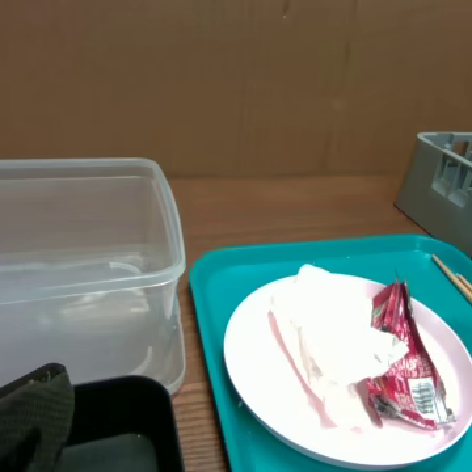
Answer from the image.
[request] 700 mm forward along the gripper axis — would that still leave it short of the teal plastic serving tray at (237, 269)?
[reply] Nope.
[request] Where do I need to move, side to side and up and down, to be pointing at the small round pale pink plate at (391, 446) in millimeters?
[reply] right: 71 and down: 162
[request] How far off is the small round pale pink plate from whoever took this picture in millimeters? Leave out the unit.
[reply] 265
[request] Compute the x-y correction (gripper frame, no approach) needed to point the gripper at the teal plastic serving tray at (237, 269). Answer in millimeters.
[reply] left: 40 and down: 144
